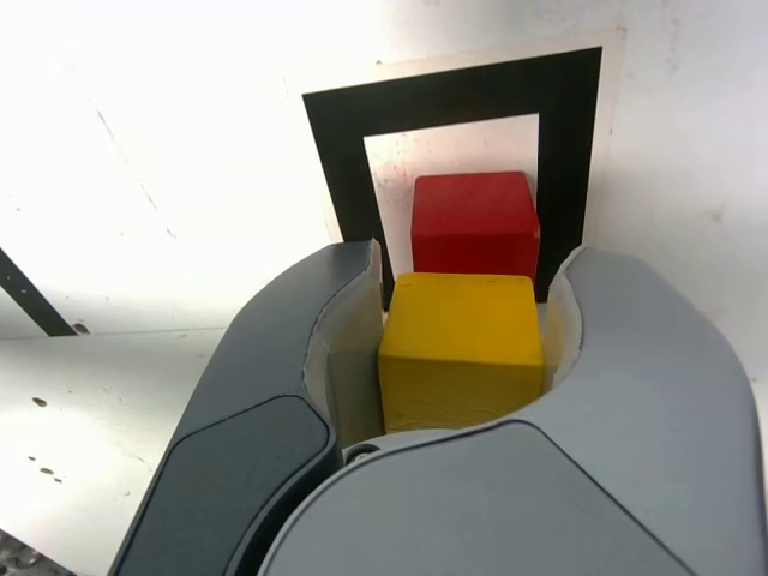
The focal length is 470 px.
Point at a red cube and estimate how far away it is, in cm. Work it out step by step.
Pixel: (474, 223)
Endpoints: (411, 217), (539, 227)
Apparent span = sqrt((539 - 411)^2 + (227 - 217)^2) = 128 px
Actual span: about 4.1 cm
Distance = focal length * actual span / apparent span = 470 * 4.1 / 128 = 15.1 cm
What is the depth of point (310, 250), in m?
0.207
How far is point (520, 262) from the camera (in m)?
0.149
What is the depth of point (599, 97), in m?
0.152
